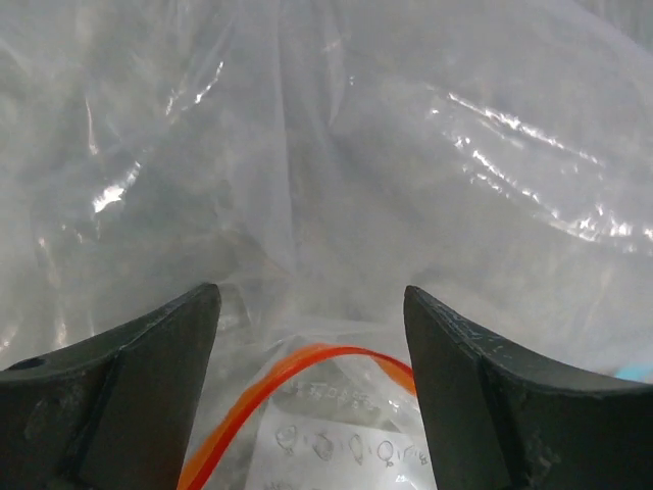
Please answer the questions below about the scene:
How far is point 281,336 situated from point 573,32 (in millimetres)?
253

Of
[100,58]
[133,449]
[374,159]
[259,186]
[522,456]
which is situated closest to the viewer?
[522,456]

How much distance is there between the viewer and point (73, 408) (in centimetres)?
6.9

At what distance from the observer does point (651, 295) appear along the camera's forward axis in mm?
326

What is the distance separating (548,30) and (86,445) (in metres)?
0.288

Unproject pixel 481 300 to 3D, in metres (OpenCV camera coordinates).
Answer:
(0.089, 0.030, 0.228)

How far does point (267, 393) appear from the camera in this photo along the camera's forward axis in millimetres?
170

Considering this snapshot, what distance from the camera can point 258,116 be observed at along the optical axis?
0.156 meters

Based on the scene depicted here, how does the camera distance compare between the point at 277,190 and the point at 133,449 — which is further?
the point at 277,190

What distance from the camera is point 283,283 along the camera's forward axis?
0.168 metres

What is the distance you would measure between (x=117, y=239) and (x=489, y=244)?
187 millimetres

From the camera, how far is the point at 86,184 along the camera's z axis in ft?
0.429

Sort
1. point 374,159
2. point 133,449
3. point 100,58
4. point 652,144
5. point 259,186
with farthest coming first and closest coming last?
point 652,144 > point 374,159 > point 259,186 > point 100,58 > point 133,449

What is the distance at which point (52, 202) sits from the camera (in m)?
0.127

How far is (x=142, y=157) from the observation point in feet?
0.453

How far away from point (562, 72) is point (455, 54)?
0.091 metres

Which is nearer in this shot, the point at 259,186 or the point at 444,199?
the point at 259,186

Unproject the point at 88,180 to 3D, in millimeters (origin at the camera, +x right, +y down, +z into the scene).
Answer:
(-79, -22, 131)

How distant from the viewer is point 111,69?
0.430 ft

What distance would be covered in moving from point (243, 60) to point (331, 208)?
0.068 metres

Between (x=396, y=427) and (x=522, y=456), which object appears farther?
(x=396, y=427)

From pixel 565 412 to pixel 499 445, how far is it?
2.3cm

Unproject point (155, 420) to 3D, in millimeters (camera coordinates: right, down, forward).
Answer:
(-44, 44, 102)
